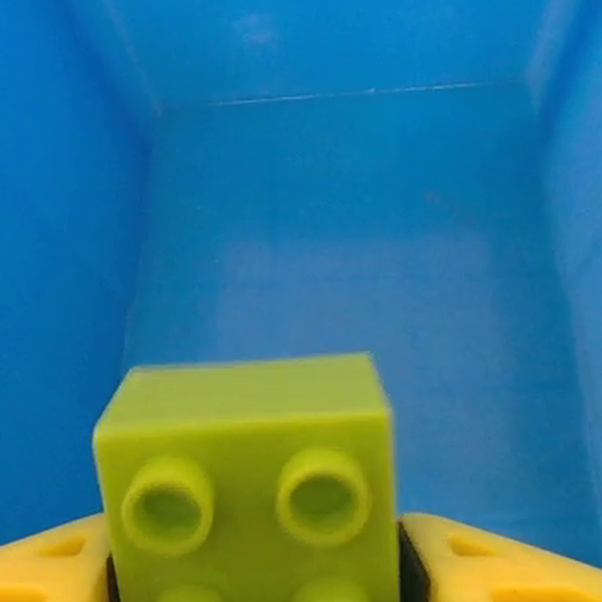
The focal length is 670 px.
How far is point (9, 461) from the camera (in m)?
0.133
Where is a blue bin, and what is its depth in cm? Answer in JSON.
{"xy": [474, 137], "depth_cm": 20.8}
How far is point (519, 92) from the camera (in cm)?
21.0
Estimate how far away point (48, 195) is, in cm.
15.4
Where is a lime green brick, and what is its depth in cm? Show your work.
Pixel: (248, 473)
Opposite edges: (112, 546), (396, 529)
Span in the image = √((396 − 112)² + (546 − 529)²) = 285 px
Physical span ≈ 3.0 cm
Distance = focal length × physical span / span in the image = 670 × 3.0 / 285 = 7.1 cm
